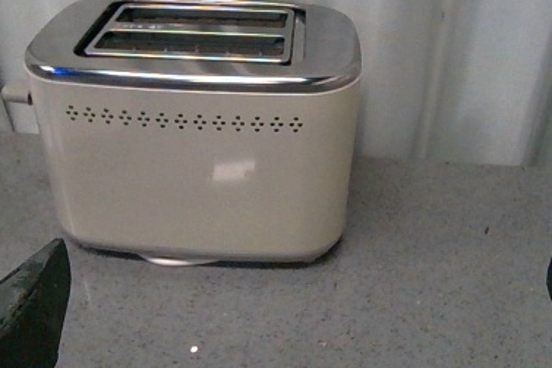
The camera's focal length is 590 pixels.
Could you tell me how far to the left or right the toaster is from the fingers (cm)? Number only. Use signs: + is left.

4.5

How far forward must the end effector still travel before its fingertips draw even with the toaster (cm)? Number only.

28.0

